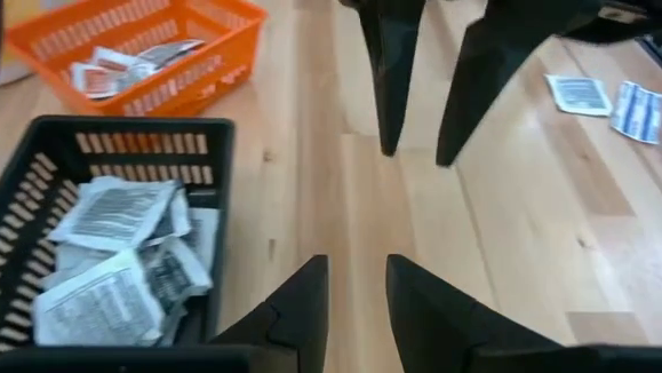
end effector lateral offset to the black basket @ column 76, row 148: 16.3 centimeters to the left
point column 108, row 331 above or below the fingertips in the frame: below
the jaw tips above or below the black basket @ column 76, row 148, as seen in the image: below
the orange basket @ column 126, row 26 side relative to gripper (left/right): left
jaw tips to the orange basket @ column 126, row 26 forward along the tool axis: 25.0 centimeters
